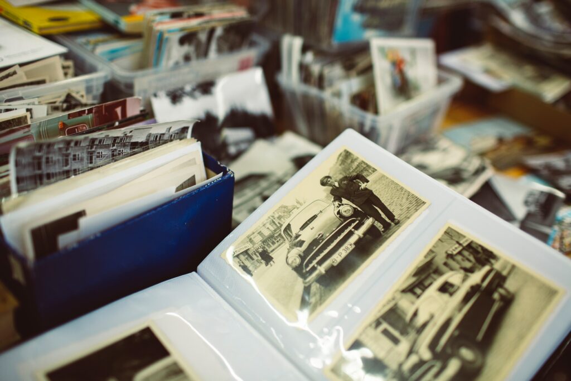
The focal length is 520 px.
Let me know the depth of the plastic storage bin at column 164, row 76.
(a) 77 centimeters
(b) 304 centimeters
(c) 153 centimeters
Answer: a
